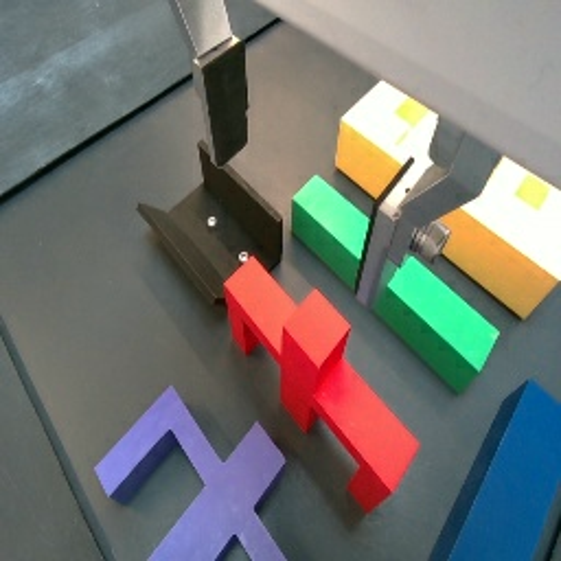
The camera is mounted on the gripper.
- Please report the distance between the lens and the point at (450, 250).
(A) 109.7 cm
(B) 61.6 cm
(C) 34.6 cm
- C
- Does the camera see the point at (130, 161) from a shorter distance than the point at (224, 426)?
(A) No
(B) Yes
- A
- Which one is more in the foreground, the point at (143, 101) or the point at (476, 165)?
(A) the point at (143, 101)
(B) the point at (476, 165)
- B
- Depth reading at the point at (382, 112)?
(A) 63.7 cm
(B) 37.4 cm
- B
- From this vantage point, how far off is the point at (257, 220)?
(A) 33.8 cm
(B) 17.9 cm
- A
